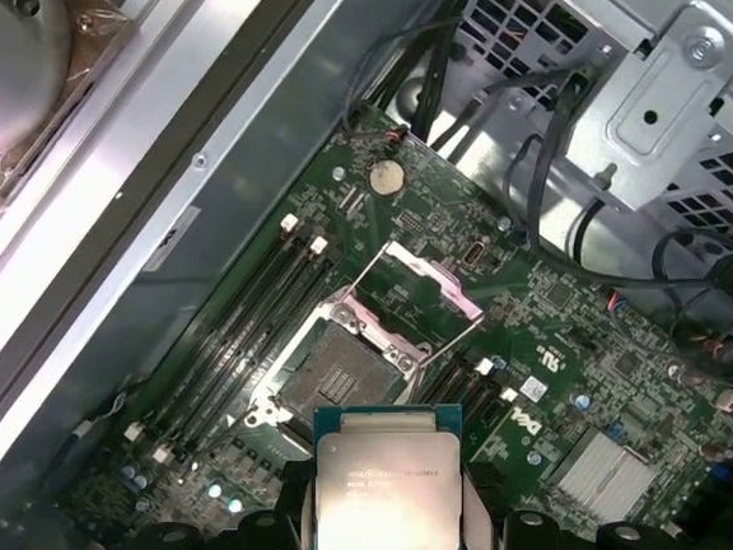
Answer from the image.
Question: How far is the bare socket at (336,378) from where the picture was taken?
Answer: Approximately 29.5 cm

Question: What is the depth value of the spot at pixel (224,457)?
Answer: Approximately 29.4 cm

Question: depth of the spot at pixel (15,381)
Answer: Approximately 14.5 cm

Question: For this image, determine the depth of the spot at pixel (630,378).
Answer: Approximately 30.1 cm

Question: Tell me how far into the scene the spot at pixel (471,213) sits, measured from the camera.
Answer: Approximately 29.9 cm

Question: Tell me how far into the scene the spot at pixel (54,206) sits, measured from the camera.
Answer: Approximately 31.8 cm

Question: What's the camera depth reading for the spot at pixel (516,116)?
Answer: Approximately 31.3 cm

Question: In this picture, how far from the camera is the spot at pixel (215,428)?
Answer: Approximately 29.6 cm

